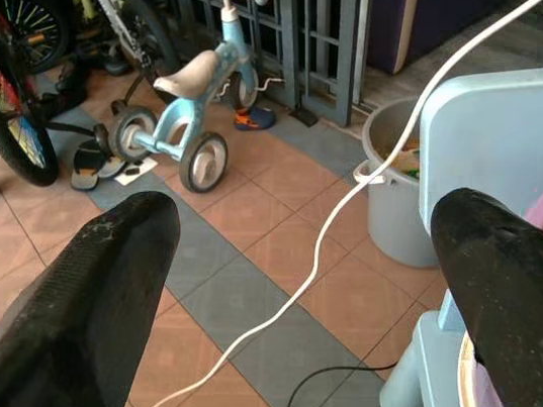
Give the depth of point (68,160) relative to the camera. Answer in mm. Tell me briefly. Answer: Point (68,160) has a depth from the camera of 1322 mm.
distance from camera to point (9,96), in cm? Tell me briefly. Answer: Point (9,96) appears at a camera distance of 115.6 cm.
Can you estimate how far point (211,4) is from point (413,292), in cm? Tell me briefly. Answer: Going straight from point (413,292) to point (211,4) covers 117.1 cm.
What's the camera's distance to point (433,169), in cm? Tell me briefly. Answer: From where the picture was taken, point (433,169) is about 40.3 cm away.
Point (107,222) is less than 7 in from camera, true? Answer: Yes
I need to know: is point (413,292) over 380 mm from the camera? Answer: Yes
